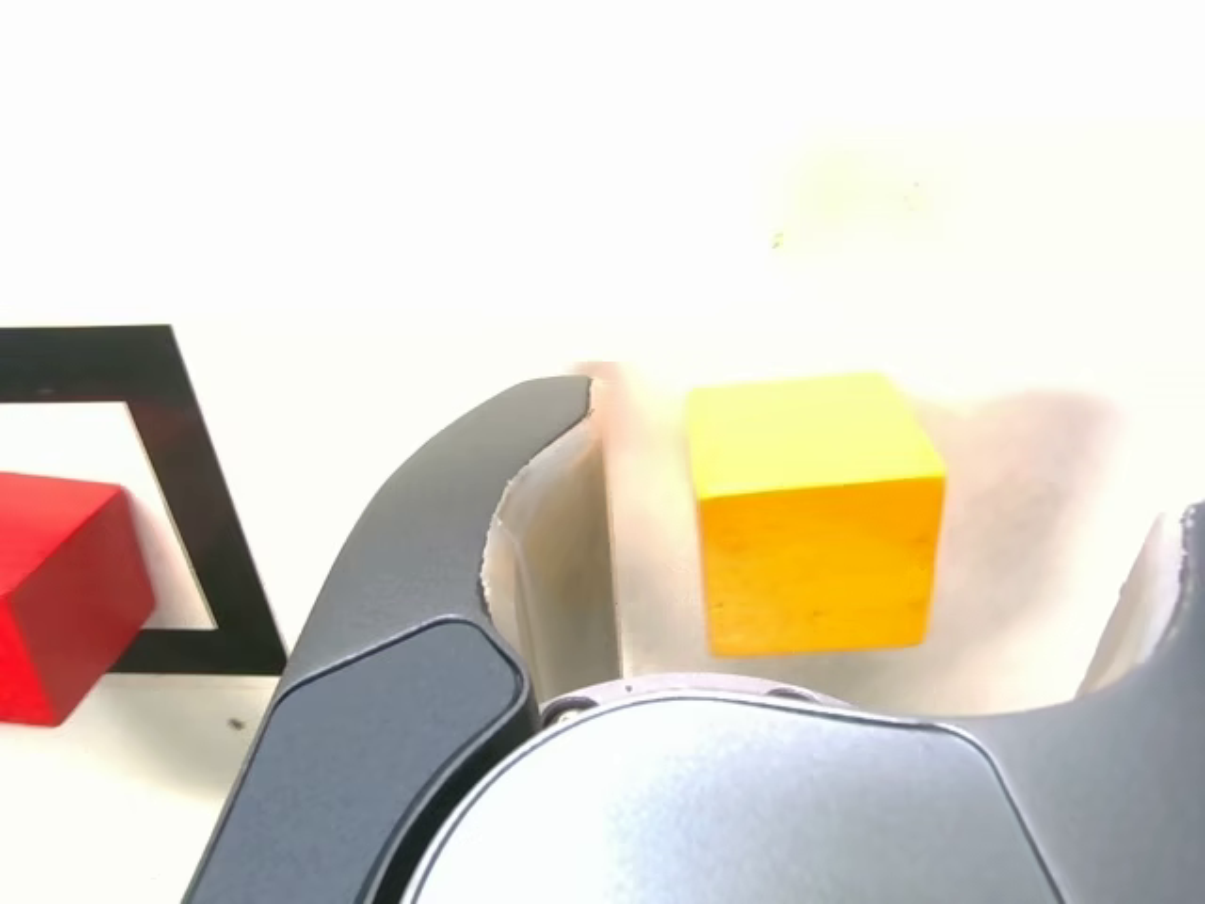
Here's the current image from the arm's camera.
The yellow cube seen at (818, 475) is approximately 4.0 centimeters in width.
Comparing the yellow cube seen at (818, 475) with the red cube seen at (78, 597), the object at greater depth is the red cube.
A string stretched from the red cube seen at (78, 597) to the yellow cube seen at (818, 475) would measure 16.2 centimeters.
